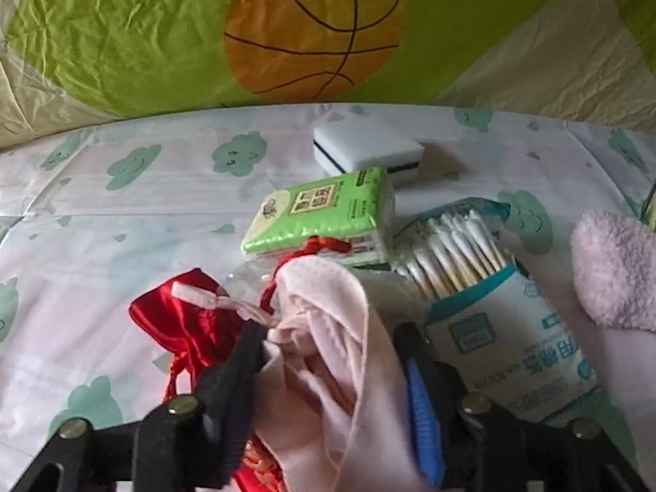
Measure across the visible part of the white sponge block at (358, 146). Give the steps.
True size: about 7.4 cm
Edges: (314, 140), (421, 156)
Apparent size = sqrt((421 - 314)^2 + (156 - 140)^2) = 108 px
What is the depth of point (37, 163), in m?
0.305
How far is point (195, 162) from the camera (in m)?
0.283
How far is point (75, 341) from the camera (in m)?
0.160
